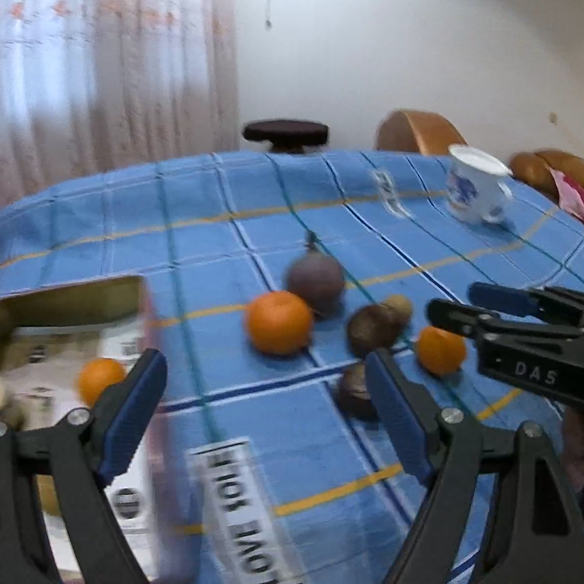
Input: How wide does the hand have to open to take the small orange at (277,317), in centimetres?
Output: 4.6 cm
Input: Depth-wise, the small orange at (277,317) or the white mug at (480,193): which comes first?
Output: The small orange
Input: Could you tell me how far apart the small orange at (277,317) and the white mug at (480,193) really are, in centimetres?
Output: 36.7 cm
